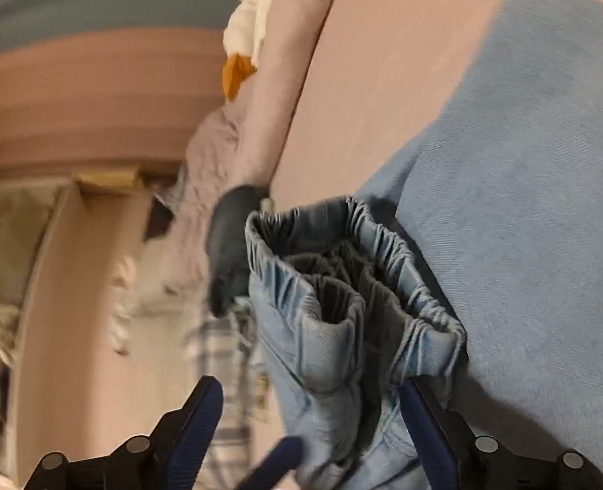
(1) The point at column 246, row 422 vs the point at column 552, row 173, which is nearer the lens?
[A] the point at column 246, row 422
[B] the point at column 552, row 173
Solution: B
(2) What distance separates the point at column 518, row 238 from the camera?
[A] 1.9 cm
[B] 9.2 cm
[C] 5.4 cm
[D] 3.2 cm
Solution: B
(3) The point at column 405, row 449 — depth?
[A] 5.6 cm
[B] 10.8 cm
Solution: B
